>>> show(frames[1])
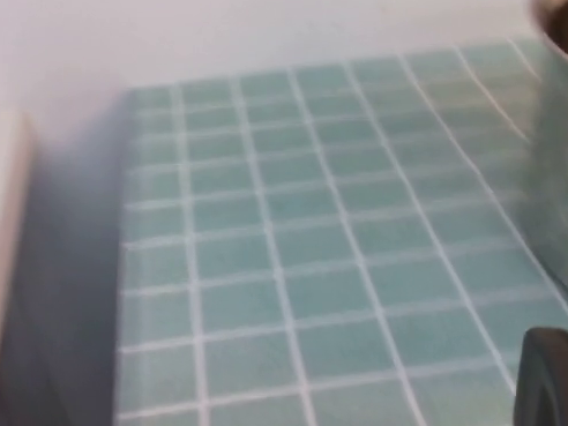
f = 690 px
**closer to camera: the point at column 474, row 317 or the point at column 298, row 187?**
The point at column 474, row 317 is closer.

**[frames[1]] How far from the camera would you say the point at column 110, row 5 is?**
554 mm.

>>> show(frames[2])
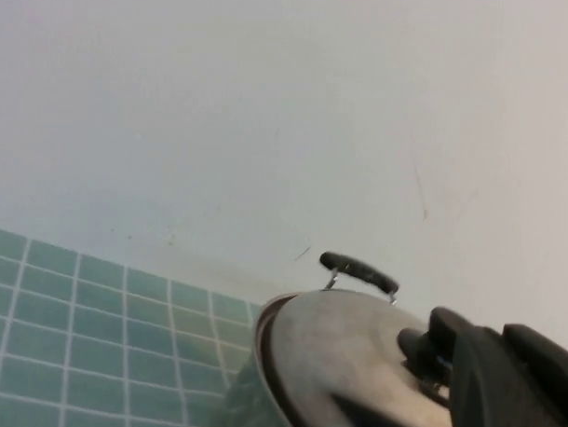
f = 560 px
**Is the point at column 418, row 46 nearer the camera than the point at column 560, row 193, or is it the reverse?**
That would be the point at column 418, row 46.

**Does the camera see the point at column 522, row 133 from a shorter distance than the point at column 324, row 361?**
No.

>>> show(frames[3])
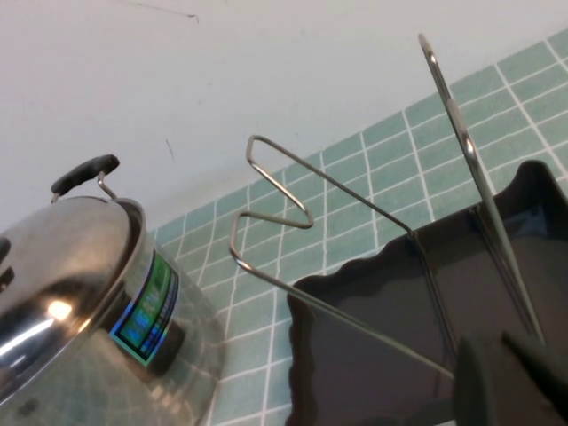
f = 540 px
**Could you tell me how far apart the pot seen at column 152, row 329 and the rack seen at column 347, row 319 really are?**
146 mm or so.

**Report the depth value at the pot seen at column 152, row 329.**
About 372 mm from the camera.

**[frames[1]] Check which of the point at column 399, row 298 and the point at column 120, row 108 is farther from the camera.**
The point at column 120, row 108 is further away.

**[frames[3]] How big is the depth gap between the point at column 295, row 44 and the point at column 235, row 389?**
113 mm.

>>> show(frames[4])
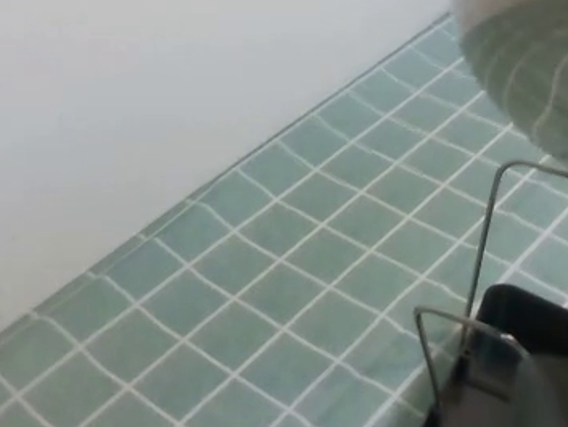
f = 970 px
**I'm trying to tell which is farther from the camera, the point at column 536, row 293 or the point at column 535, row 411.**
The point at column 536, row 293 is further.

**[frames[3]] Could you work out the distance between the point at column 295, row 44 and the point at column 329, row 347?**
About 305 mm, straight-line.

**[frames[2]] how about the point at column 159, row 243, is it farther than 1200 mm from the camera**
No.

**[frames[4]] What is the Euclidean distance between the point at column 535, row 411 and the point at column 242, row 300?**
About 477 mm apart.

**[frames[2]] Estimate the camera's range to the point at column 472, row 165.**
Estimated at 624 mm.

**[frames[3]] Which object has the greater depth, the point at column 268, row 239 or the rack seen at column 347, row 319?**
The point at column 268, row 239 is farther.

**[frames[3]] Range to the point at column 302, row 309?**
441 mm from the camera.

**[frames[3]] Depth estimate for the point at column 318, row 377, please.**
It's 390 mm away.

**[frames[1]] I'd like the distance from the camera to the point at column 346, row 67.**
About 599 mm from the camera.

